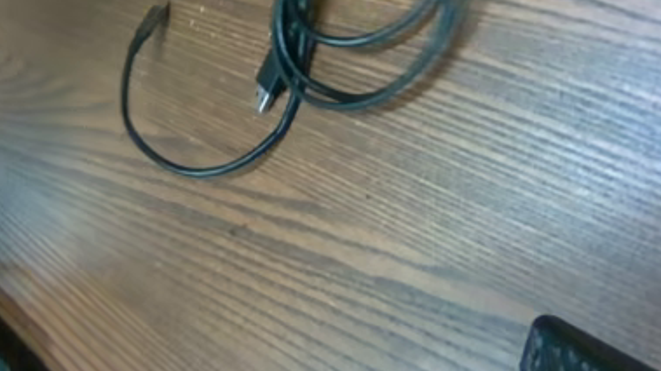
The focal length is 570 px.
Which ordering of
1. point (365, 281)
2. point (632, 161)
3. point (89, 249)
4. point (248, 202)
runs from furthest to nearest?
point (89, 249)
point (248, 202)
point (365, 281)
point (632, 161)

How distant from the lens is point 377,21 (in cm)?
28.0

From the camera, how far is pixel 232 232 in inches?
12.74

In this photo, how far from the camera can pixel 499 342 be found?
10.04 inches

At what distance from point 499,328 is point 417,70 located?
4.66 inches

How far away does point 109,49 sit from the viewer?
0.377 m

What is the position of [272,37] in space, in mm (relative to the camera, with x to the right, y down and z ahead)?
(-31, -80, 301)

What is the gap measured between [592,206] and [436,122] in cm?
7.1

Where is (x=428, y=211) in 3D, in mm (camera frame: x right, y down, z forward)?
(43, 11, 269)

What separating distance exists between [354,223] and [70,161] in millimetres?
234

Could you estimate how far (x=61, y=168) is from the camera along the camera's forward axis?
0.401 m

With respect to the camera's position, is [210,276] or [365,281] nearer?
[365,281]

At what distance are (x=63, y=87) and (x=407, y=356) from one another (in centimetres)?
30.7

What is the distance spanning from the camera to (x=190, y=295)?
1.109 feet

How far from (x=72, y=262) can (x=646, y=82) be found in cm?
36.0

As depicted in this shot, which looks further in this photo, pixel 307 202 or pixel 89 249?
pixel 89 249

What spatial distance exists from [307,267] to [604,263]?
133 mm

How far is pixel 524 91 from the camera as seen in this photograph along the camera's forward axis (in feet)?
0.816

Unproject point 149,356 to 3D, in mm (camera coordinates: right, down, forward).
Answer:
(-115, 108, 355)

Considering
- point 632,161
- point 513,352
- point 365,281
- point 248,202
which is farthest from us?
point 248,202

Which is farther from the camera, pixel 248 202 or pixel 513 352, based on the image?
pixel 248 202

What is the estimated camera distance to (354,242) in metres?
0.286

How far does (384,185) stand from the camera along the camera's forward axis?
0.916 feet
